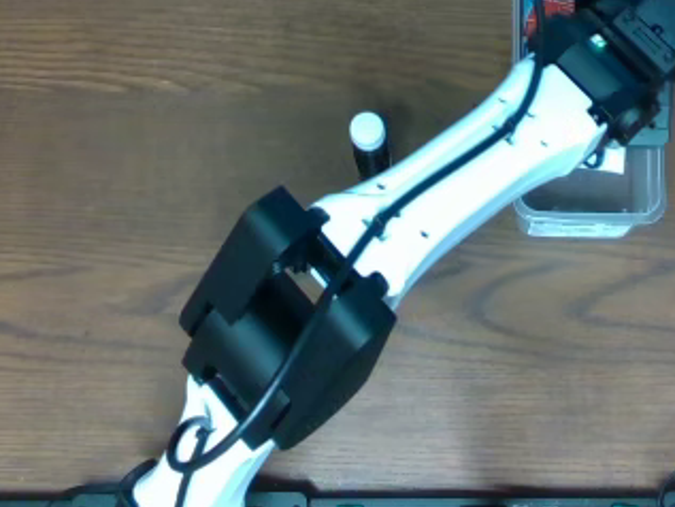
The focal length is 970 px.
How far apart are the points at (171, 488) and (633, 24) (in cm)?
42.0
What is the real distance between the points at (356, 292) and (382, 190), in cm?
6.0
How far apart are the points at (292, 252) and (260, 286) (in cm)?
2.5
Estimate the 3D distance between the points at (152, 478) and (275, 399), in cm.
19.6
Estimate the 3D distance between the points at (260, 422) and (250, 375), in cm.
2.6
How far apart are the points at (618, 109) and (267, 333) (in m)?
0.231
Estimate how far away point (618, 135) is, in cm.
58.2
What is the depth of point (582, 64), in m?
0.567
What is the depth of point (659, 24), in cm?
62.2
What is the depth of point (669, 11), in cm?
62.1
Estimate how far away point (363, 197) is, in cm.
49.6
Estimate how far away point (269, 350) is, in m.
0.504
